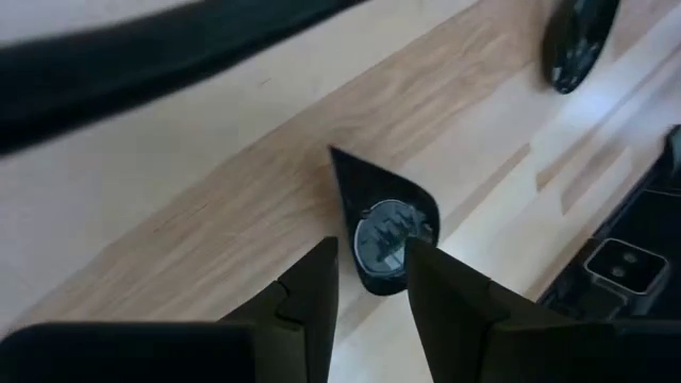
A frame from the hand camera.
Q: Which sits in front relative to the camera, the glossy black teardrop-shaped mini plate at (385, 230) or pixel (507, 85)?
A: The closer one is the glossy black teardrop-shaped mini plate at (385, 230).
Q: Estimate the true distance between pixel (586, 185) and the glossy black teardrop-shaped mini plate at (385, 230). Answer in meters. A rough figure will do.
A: Best guess: 0.22 m.
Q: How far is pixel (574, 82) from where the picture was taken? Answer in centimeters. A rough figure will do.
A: Around 21 cm.
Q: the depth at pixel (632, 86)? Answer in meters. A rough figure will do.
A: Roughly 0.27 m.
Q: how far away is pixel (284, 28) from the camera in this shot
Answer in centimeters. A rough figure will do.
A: Approximately 12 cm.
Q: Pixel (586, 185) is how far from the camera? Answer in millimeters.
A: The camera is 276 mm from pixel (586, 185).
